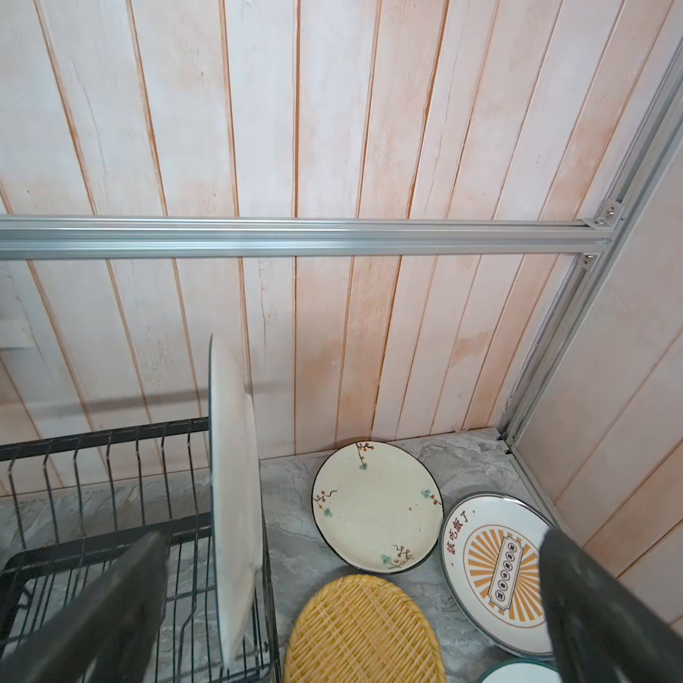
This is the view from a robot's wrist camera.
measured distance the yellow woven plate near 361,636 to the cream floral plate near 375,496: 0.178 meters
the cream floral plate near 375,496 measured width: 0.196 meters
